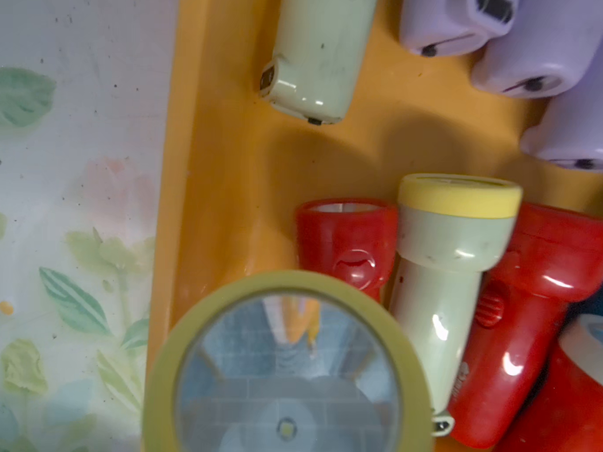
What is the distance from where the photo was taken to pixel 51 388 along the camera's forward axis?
0.17 m

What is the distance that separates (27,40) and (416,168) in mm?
193

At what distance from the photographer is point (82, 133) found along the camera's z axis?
14.8 centimetres

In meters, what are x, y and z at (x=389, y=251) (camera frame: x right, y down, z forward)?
(0.037, 0.011, 0.126)

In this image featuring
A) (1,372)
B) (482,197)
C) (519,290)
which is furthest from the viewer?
(1,372)

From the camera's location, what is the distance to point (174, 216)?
0.09 meters

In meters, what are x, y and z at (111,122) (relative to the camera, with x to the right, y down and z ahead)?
(-0.095, -0.047, 0.148)

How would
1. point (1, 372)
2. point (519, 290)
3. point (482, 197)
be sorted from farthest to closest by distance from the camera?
point (1, 372) > point (519, 290) > point (482, 197)

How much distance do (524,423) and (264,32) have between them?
213mm

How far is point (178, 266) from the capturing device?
90 millimetres

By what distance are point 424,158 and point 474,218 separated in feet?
0.16

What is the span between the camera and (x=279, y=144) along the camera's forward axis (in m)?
0.15

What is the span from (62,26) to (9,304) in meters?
0.14

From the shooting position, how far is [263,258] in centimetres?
16.0

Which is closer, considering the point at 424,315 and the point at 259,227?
the point at 424,315

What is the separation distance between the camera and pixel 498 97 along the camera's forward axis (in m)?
0.15

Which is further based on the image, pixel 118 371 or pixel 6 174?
pixel 118 371

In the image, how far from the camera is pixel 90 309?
0.16 meters

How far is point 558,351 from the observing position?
0.14 metres

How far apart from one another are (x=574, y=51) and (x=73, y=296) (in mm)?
249

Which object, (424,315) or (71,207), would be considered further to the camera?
(71,207)

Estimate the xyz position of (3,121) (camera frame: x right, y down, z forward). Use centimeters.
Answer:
(-14.8, -4.8, 14.5)
